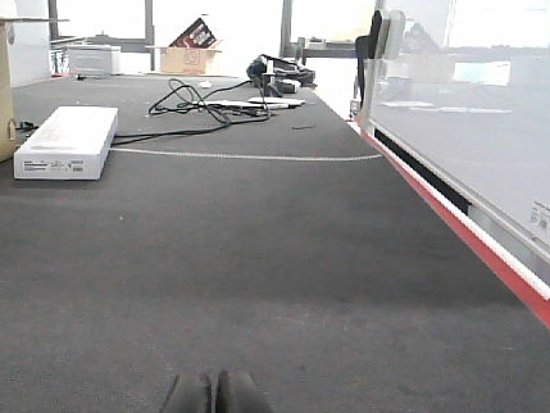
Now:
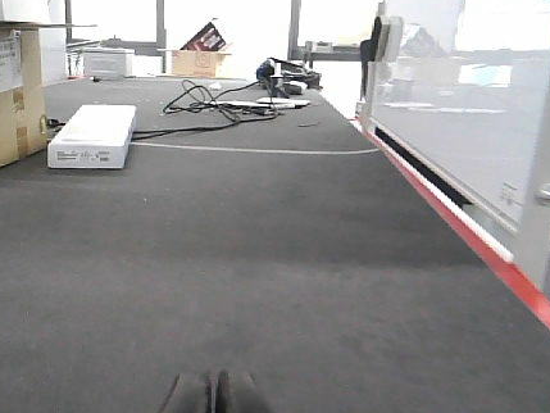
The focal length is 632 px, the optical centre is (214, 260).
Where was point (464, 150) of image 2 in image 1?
[484, 161]
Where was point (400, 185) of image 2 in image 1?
[409, 198]
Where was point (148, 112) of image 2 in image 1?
[132, 113]
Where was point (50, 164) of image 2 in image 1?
[17, 175]
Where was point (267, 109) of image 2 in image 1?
[259, 110]
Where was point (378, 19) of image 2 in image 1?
[378, 14]
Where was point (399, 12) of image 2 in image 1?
[400, 6]
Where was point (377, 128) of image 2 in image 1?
[376, 130]
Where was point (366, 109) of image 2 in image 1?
[363, 109]
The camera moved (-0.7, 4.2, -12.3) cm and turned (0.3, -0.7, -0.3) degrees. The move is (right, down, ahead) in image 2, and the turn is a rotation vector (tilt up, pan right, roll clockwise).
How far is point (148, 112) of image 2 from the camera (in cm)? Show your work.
In image 1: (132, 113)
Lens distortion: small
Without the rotation = (132, 113) rotated by (-0.3, 0.7, 0.3) degrees = (141, 116)
Parallax in x = 141 - 148 = -7 px, too small to triangulate
Depth: about 201.8 cm
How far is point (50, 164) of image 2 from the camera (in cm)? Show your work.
In image 1: (17, 175)
Lens distortion: small
Without the rotation = (17, 175) rotated by (-0.3, 0.7, 0.3) degrees = (26, 178)
Parallax in x = 26 - 50 = -24 px
Pixels from centre = 26 - 214 = -188 px
Depth = (focal length * move right - pixels from centre * move ahead) / parallax = (632 * (-0.7) - (-188) * (-12.3)) / (-24) = (-442.4 - 2312.4) / (-24) = -2754.8 / (-24) = 114.8 cm
